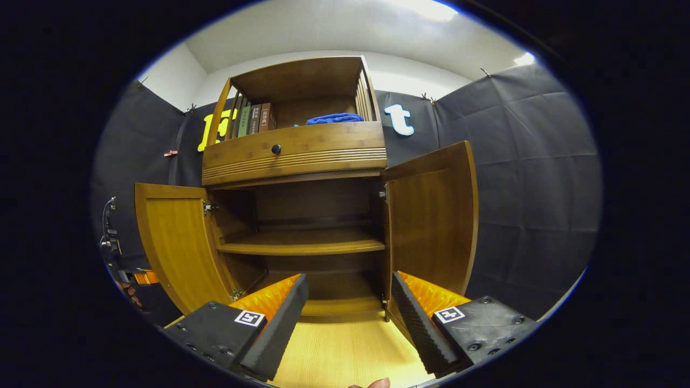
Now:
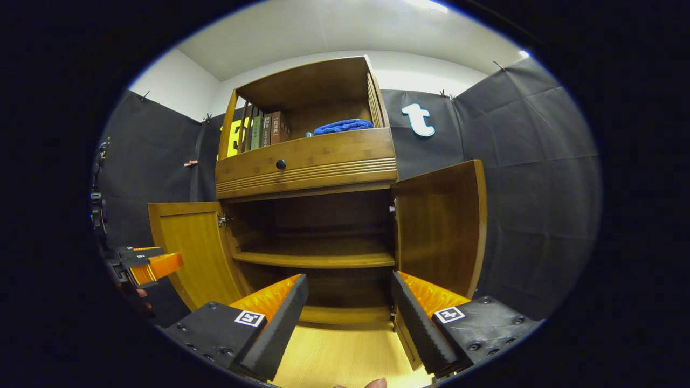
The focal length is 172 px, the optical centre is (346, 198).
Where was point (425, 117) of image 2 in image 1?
[405, 118]
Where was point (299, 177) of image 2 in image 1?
[294, 162]
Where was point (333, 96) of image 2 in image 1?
[322, 92]
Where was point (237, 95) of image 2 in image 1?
[231, 84]
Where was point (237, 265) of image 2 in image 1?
[221, 257]
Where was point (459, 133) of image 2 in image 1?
[436, 134]
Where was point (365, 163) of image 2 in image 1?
[358, 151]
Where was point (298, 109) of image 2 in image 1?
[285, 103]
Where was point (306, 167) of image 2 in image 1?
[301, 153]
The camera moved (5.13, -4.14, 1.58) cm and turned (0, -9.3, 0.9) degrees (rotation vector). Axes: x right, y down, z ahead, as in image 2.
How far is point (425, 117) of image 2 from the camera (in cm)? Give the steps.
Match in image 1: (405, 118)
Lens distortion: too large to triangulate
Depth by eye: about 97.2 cm
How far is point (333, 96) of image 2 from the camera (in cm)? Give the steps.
Match in image 1: (322, 92)
Lens distortion: too large to triangulate
Depth by eye: about 72.3 cm
